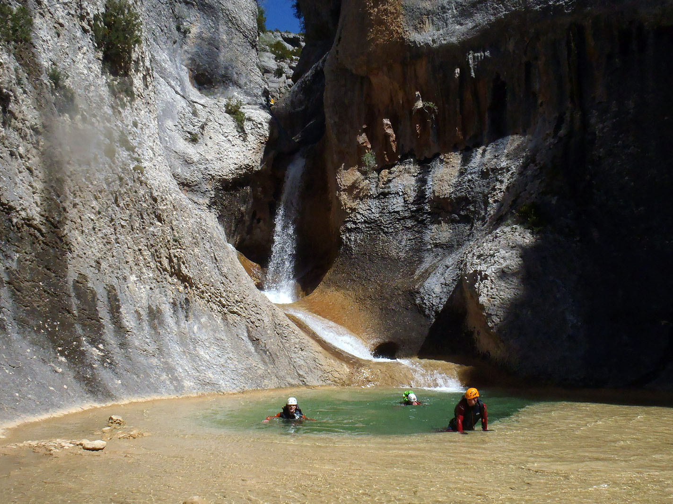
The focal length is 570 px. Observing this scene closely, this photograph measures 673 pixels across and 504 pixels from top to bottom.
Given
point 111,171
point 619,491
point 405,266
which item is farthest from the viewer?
point 405,266

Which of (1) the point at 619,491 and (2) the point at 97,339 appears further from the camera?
(2) the point at 97,339

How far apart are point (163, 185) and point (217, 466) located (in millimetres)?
7939

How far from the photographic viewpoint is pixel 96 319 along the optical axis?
931 cm

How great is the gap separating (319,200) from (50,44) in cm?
1292

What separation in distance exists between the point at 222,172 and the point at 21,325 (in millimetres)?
12952

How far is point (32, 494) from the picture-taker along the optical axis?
13.3 ft

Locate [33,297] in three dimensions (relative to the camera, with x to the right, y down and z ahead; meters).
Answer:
(-4.39, 0.66, 8.44)

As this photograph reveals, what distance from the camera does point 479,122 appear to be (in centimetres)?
1838

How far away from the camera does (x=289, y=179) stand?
22699 mm

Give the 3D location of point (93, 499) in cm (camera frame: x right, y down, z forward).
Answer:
(-164, 168, 394)

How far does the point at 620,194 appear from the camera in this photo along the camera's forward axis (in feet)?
46.0

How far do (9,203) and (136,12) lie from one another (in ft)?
21.4

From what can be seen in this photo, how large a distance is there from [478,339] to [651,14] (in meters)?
9.51

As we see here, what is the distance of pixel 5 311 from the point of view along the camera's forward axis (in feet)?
26.2

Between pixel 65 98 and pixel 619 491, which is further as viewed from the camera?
pixel 65 98

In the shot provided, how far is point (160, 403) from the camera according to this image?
9.13m

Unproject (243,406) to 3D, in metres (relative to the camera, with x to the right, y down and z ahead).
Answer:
(-1.50, 2.51, 9.34)

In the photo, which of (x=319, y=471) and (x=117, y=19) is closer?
(x=319, y=471)

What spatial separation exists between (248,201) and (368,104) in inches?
224

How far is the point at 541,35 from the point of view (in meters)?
16.6

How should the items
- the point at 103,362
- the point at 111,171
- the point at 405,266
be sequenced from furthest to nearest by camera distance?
the point at 405,266 → the point at 111,171 → the point at 103,362

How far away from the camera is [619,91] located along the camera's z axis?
15.0 meters
